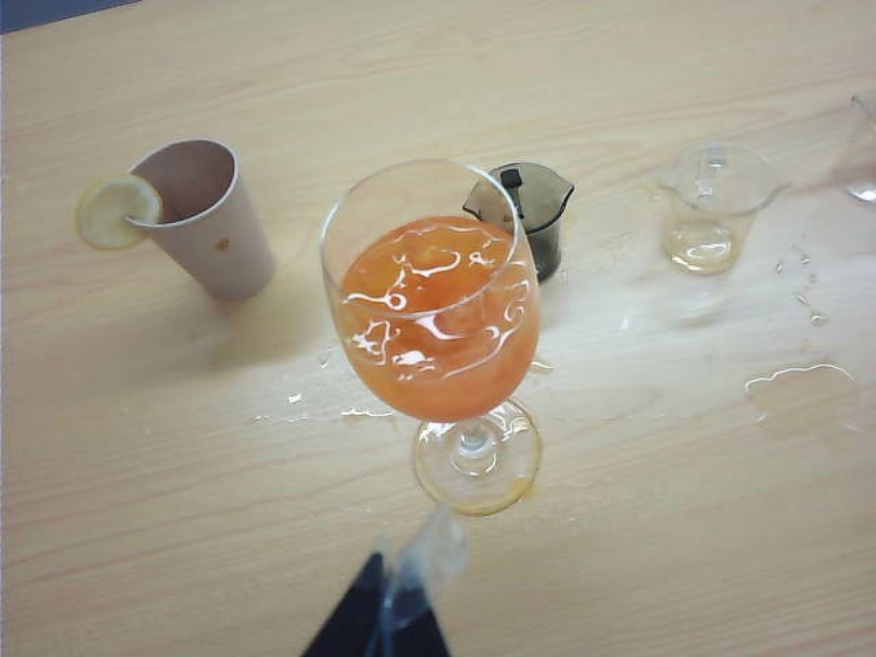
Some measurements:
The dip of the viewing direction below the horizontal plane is 58°.
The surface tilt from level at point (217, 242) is 82°.
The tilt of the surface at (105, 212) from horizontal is 81°.
